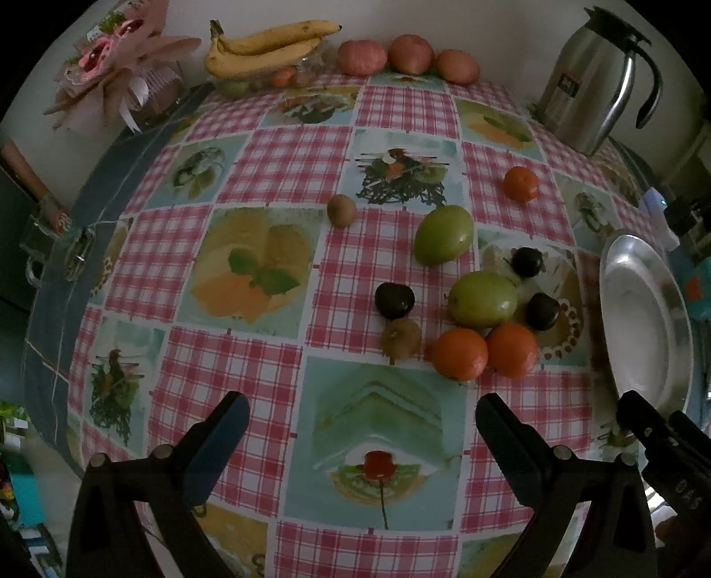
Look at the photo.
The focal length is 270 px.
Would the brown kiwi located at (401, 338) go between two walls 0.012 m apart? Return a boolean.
false
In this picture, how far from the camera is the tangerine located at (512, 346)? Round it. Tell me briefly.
It's roughly 0.15 m from the lens.
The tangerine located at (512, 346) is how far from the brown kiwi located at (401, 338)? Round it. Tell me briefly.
0.07 m
